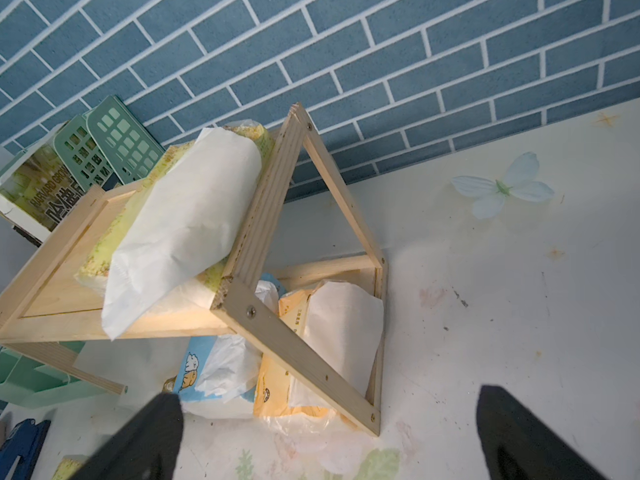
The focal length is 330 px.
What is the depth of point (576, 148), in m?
0.413
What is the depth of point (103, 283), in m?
0.200
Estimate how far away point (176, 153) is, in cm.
27.7
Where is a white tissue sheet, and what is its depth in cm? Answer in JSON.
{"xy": [185, 227], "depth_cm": 17.4}
